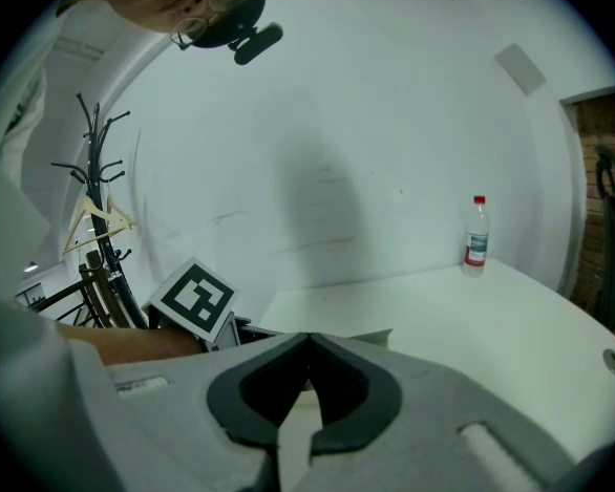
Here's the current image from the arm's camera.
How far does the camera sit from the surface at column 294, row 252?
About 19.5 inches.
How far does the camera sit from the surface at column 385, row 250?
About 17.6 inches.
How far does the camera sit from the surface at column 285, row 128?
About 16.2 inches.
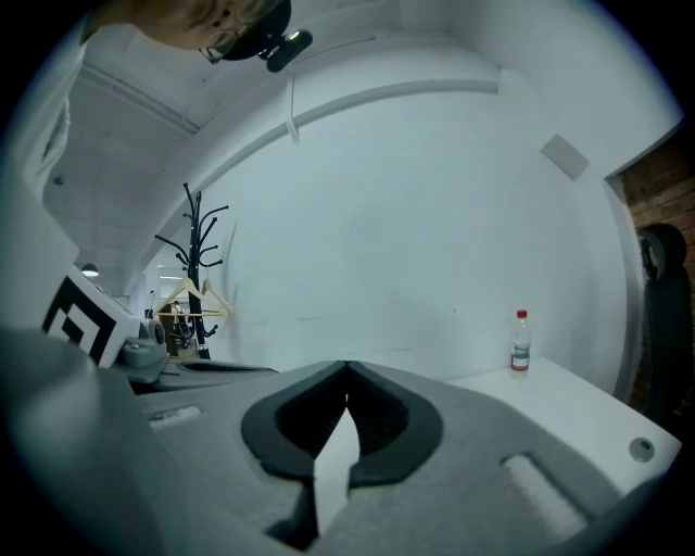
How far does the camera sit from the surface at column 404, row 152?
About 23.5 inches.
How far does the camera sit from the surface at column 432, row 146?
About 22.1 inches.
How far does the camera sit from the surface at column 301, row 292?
About 27.5 inches.
